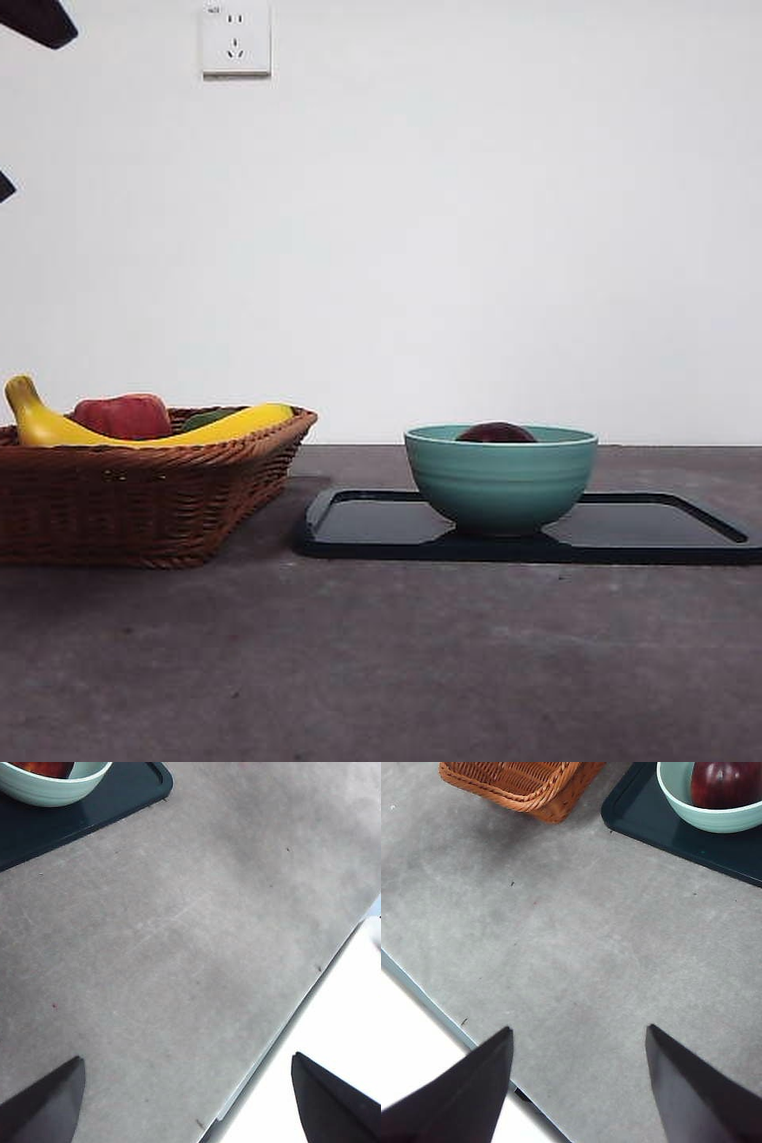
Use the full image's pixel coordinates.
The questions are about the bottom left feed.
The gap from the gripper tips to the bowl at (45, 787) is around 27.1 cm.
